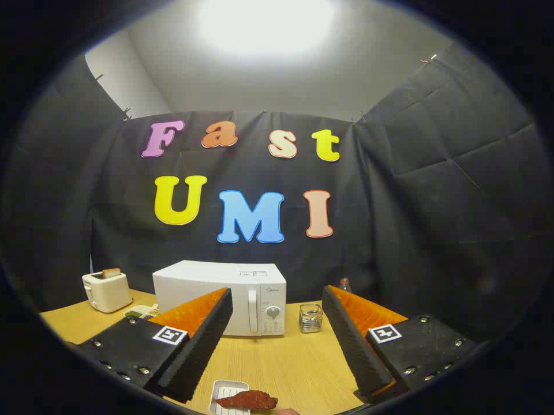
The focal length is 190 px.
How far into the scene is point [261, 247], counting from the camera, in cm? Reply in plain English.
Approximately 93.3 cm.
Does the camera see point [161, 266] at a greater distance than the white microwave at [239, 302]?
yes
Point [253, 340] and point [430, 230]: which is further from the camera? Reply in plain English.
Looks like point [430, 230].
At what distance from the camera does point [328, 165] appear, in cm? Reply in plain English.
Around 109.5 cm.
Determine the distance from the white microwave at [239, 302] to point [261, 247]. In cm, please. Reply in plain English.
Straight line: 48.3 cm.
Point [260, 229] vs point [341, 148], which is nearer the lens? Reply in plain English.
Point [260, 229], it seems.
Give the 3D distance separating point [430, 230] and point [328, 165]. In cm, please. Reply in plain English.
They're about 73.0 cm apart.
